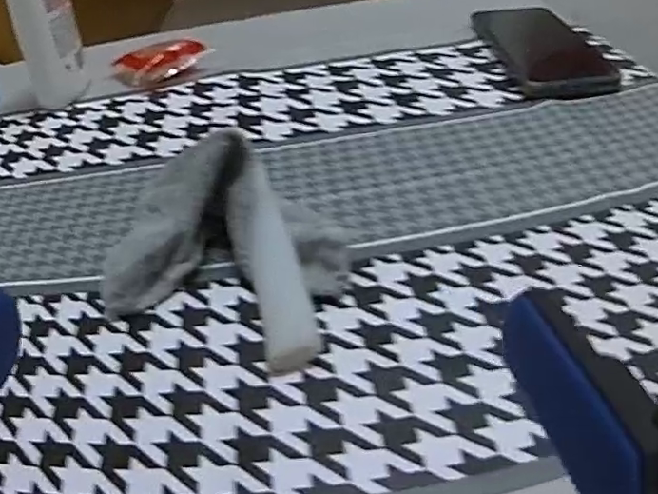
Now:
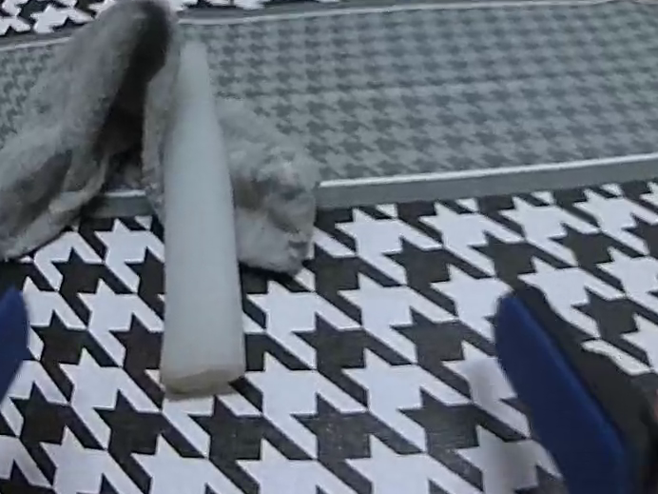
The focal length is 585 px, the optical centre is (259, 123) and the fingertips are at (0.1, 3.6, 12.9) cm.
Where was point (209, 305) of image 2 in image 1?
[293, 317]
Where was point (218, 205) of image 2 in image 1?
[289, 259]
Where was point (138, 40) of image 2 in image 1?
[225, 159]
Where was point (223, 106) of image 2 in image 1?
[280, 201]
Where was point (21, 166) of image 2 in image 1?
[147, 245]
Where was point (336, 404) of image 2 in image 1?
[380, 364]
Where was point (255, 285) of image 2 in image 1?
[316, 306]
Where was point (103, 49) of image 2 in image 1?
[201, 166]
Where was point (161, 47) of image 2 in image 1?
[240, 163]
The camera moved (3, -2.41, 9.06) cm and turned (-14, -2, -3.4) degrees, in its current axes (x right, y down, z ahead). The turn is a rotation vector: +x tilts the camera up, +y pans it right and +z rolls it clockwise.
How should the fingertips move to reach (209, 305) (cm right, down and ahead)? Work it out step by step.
Match in image 1: (293, 317)
Lens distortion: small
With the camera's turn undone = (293, 317) rotated by (14, 2, 3.4) degrees = (305, 170)
Shift in y = 170 - 305 = -135 px
Pixels from centre = 170 - 123 = 47 px
Depth = (focal length · move down - pixels from centre · move ahead) / shift = (585 · (-2.41) - 47 · 9.06) / (-135) = (-1409.85 - 425.82) / (-135) = -1835.67 / (-135) = 13.6 cm
Right of the camera ≈ -1.2 cm
Down from the camera ≈ 4.4 cm
From the fingertips = (right, down, depth) - fingertips = (-1.2, 4.4, 13.6) - (0.1, 3.6, 12.9) = (-1.3, 0.8, 0.7) cm
Would closing now pinch that exact spot? yes
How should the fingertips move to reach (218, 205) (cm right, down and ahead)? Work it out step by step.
Match in image 1: (289, 259)
Lens distortion: small
With the camera's turn undone = (289, 259) rotated by (14, 2, 3.4) degrees = (305, 116)
Shift in y = 116 - 205 = -89 px
Pixels from centre = 116 - 123 = -7 px
Depth = (focal length · move down - pixels from centre · move ahead) / shift = (585 · (-2.41) - (-7) · 9.06) / (-89) = (-1409.85 - (-63.42)) / (-89) = -1346.43 / (-89) = 15.1 cm
Right of the camera = (x - centre x) · depth / focal length = (218 - 259) · 15.1 / 585 = -1.1 cm
Down from the camera = (y - centre y) · depth / focal length = (205 - 123) · 15.1 / 585 = 2.1 cm
From the fingertips = (right, down, depth) - fingertips = (-1.1, 2.1, 15.1) - (0.1, 3.6, 12.9) = (-1.2, -1.5, 2.2) cm
Would closing now pinch that exact spot? no
